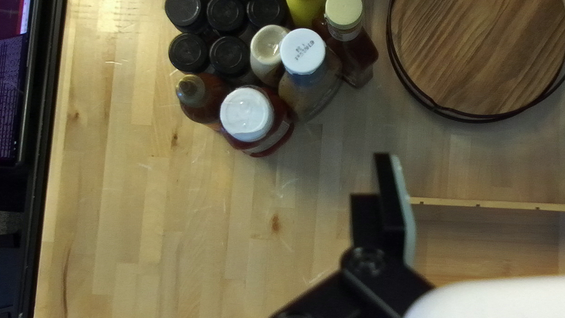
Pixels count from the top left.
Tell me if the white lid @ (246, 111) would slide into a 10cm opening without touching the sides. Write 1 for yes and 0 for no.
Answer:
1
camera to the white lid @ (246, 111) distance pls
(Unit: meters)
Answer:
0.493m
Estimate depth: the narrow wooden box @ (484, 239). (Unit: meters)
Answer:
0.627m
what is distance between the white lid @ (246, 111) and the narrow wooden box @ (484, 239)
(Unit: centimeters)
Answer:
34.6cm
